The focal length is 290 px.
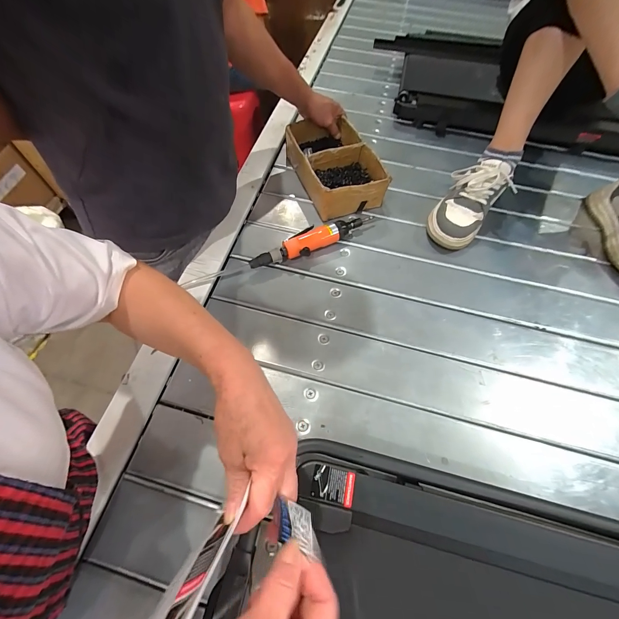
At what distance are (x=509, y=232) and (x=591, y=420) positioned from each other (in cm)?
40.1

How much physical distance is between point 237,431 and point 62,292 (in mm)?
177

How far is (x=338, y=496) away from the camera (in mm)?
356

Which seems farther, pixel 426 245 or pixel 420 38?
pixel 420 38

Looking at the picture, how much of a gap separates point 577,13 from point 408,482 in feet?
2.443

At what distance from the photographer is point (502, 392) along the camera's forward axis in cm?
50.5

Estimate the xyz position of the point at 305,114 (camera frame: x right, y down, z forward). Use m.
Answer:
(-0.010, -0.482, 0.709)

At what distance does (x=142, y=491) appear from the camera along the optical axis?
1.324 feet

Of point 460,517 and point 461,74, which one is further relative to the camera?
point 461,74

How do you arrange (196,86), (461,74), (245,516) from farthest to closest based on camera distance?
(461,74) > (196,86) > (245,516)

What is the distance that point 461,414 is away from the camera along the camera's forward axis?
1.591ft

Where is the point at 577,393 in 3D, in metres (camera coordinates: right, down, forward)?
(0.452, 0.141, 0.516)

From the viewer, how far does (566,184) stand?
82.3cm

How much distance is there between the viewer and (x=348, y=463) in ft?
1.237

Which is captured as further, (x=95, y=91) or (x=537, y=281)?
(x=537, y=281)

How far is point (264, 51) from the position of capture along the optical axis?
1.913 feet

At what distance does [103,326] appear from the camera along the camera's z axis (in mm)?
1077

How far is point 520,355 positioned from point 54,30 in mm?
759

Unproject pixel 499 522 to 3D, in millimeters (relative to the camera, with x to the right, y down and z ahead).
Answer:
(224, 251, 361)

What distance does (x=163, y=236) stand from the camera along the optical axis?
1.714 ft

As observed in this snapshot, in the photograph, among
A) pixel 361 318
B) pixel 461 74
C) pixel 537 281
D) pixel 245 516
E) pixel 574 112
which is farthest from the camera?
pixel 461 74

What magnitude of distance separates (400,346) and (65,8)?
58.3cm

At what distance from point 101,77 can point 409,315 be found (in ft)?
1.829
